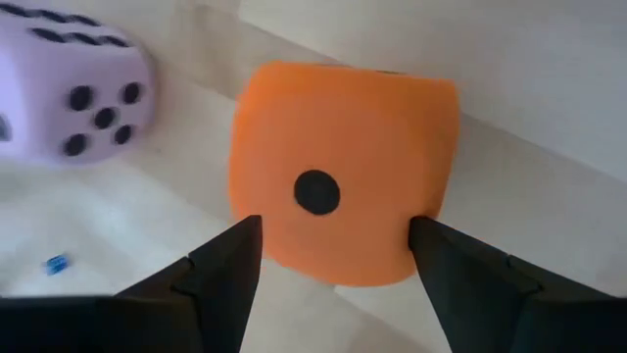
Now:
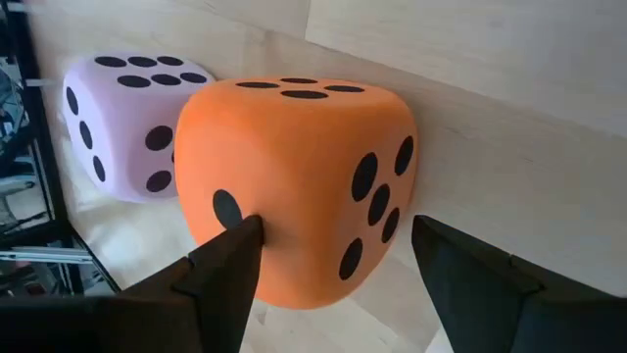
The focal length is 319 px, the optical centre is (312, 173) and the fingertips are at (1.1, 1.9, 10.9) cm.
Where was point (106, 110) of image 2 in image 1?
[18, 62]
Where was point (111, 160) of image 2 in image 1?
[22, 118]
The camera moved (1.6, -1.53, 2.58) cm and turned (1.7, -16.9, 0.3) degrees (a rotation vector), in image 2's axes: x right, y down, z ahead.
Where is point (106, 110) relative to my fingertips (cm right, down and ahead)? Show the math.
Match in image 1: (18, 62)
Lens distortion: small
With the camera's turn undone = (18, 62) rotated by (-1.7, 16.9, -0.3) degrees = (159, 93)
Disparity in x = 159 − 106 = 53 px
Pixels from centre = 159 − 312 = -153 px
Depth = (focal length × move right − pixels from centre × move ahead) ÷ disparity = (319 × 1.6 − (-153) × 2.58) ÷ 53 = (510.4 − (-394.74)) ÷ 53 = 905.14 ÷ 53 = 17.1 cm
Right of the camera ≈ -11.2 cm
Down from the camera ≈ -3.4 cm
Offset = (right, down, depth) − fingertips = (-11.2, -3.4, 17.1) − (1.1, 1.9, 10.9) = (-12.3, -5.3, 6.2) cm
If I closed now, would that point be between the fingertips? no
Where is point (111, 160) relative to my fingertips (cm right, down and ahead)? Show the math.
Match in image 1: (22, 118)
Lens distortion: small
With the camera's turn undone = (22, 118) rotated by (-1.7, 16.9, -0.3) degrees = (161, 138)
Disparity in x = 161 − 111 = 50 px
Pixels from centre = 161 − 312 = -151 px
Depth = (focal length × move right − pixels from centre × move ahead) ÷ disparity = (319 × 1.6 − (-151) × 2.58) ÷ 50 = (510.4 − (-389.58)) ÷ 50 = 899.98 ÷ 50 = 18.0 cm
Right of the camera ≈ -11.5 cm
Down from the camera ≈ -0.8 cm
Offset = (right, down, depth) − fingertips = (-11.5, -0.8, 18.0) − (1.1, 1.9, 10.9) = (-12.6, -2.7, 7.1) cm
If I closed now, would that point be between the fingertips? no
